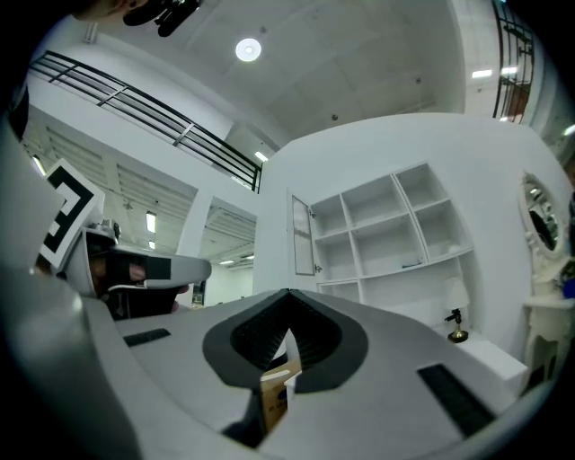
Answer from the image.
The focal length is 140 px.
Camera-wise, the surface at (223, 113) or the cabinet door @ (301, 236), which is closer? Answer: the cabinet door @ (301, 236)
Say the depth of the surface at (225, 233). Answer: about 3.34 m
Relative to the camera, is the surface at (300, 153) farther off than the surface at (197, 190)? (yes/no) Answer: yes
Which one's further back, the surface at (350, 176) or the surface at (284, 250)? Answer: the surface at (284, 250)
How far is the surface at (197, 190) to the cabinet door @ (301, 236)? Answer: about 1.57 m
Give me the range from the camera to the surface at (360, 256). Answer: about 0.98 m
